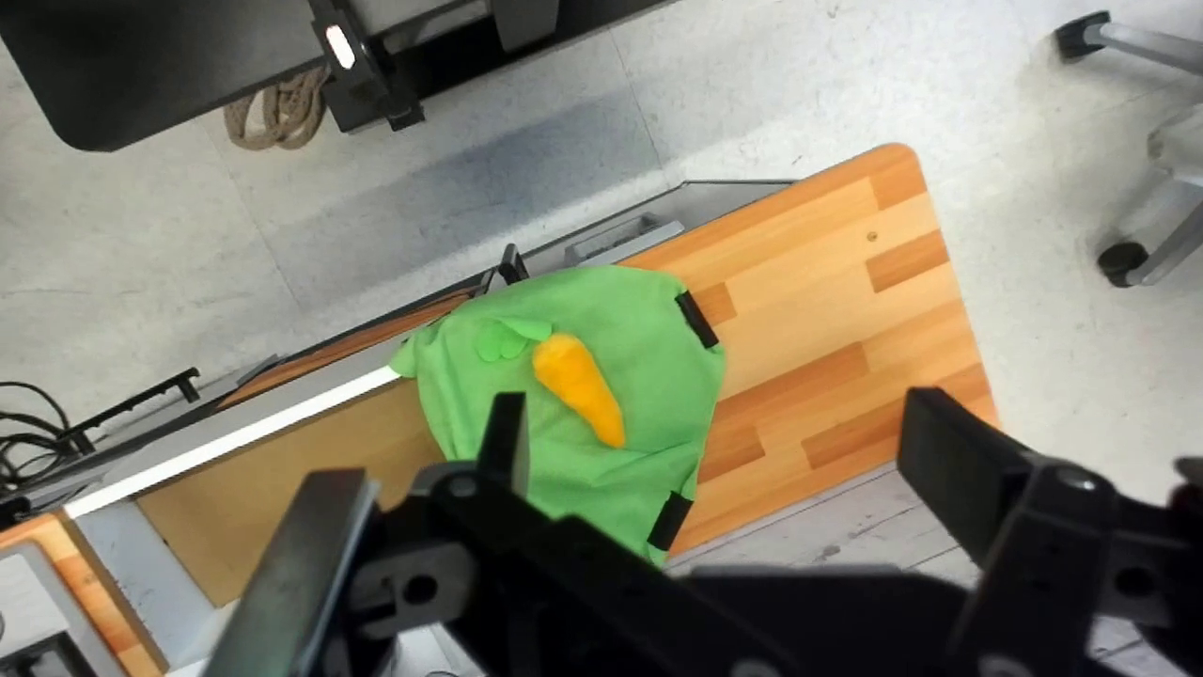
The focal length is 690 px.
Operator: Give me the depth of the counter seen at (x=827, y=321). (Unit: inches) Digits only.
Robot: 22
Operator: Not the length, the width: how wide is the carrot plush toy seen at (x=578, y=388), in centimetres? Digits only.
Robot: 4
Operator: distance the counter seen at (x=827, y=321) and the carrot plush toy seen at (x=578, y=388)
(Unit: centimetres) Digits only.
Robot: 21
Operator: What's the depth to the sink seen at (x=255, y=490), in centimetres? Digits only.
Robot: 65
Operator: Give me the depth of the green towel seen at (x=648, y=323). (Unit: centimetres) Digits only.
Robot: 54
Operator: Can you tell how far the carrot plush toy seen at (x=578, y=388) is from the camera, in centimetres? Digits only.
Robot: 52
